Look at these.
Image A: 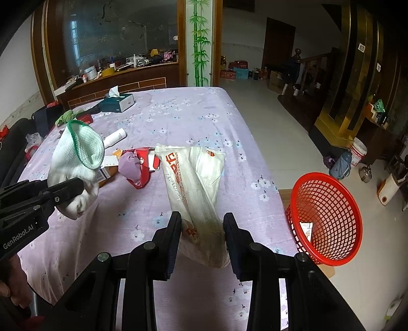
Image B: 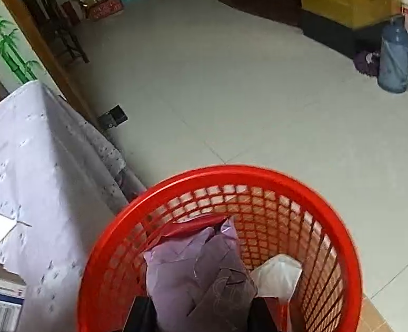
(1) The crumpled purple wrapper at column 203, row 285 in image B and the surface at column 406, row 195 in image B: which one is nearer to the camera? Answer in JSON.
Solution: {"result": "crumpled purple wrapper at column 203, row 285 in image B"}
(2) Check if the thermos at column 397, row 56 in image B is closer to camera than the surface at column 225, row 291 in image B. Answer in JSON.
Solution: {"result": false}
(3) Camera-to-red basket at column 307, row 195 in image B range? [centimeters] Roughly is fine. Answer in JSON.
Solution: {"result_cm": 23}
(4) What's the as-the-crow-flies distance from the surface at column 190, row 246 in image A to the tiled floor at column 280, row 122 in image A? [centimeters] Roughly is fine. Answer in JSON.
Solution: {"result_cm": 237}
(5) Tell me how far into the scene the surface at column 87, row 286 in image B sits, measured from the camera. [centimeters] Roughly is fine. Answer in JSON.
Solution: {"result_cm": 23}
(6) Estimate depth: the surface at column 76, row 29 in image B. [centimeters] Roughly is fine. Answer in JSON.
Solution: {"result_cm": 373}
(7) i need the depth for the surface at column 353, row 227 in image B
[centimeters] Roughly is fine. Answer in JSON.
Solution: {"result_cm": 103}
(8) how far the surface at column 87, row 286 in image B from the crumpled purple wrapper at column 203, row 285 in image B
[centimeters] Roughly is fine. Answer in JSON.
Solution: {"result_cm": 16}
